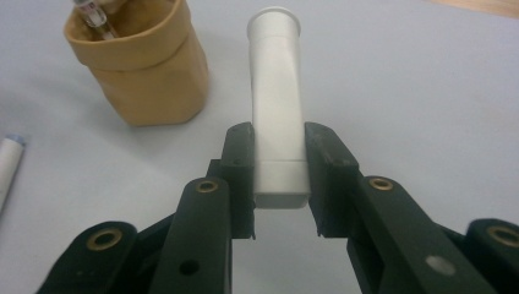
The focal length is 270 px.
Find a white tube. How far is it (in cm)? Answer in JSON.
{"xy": [282, 183], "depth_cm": 7.8}
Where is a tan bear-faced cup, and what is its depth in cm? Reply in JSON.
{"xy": [146, 65], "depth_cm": 15.0}
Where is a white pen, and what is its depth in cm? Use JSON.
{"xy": [14, 157], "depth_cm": 18.6}
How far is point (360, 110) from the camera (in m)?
0.20
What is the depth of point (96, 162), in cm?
18.7
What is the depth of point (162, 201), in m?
0.17
